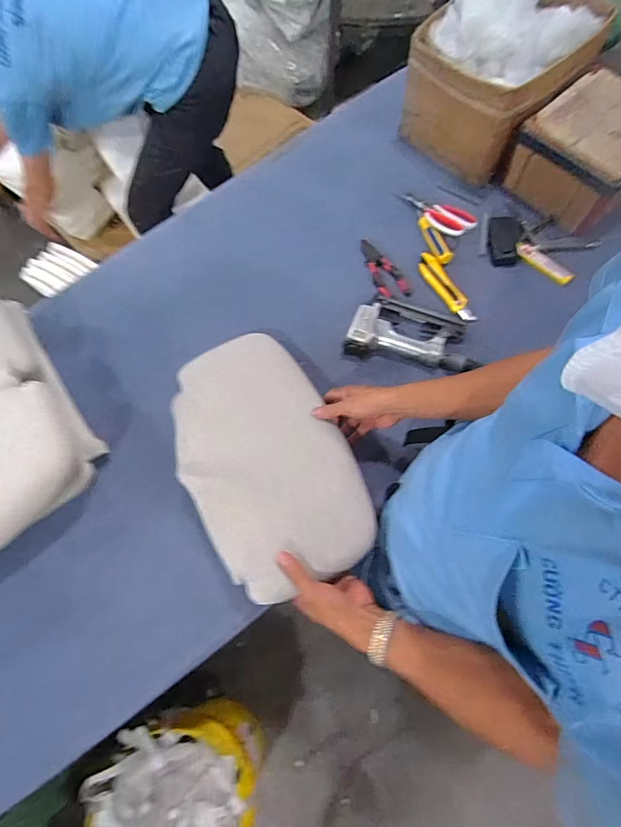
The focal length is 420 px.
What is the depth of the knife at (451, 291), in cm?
79.7
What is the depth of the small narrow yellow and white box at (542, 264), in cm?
80.1
